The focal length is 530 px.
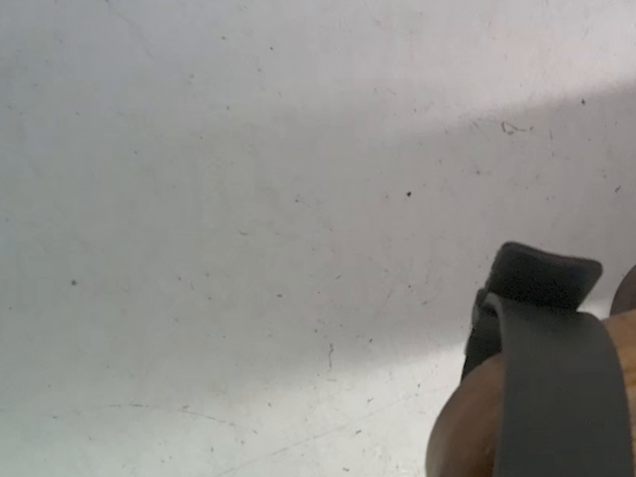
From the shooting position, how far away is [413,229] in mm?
195

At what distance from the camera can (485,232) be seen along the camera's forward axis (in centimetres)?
19.0

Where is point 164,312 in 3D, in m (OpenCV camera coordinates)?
(-0.048, 0.024, 0.209)

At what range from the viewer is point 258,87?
20.5 centimetres

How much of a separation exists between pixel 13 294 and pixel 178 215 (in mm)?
56

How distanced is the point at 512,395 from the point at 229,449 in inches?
5.80

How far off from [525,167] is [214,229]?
11.4 cm

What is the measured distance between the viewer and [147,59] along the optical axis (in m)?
0.211

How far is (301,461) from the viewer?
0.202m

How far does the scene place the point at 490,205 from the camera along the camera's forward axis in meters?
0.190

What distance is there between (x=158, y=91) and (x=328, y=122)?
57 millimetres

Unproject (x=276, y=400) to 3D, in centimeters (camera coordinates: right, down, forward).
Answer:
(-1.2, 5.4, 20.3)

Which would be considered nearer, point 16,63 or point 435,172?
point 435,172

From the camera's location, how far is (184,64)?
209 mm

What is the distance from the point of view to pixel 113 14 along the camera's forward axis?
21.3cm

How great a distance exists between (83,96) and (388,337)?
0.420 feet

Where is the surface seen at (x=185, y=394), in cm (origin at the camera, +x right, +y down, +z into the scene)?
(-4.2, 5.1, 20.7)

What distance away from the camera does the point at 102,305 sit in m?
0.213

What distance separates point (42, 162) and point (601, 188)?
197mm
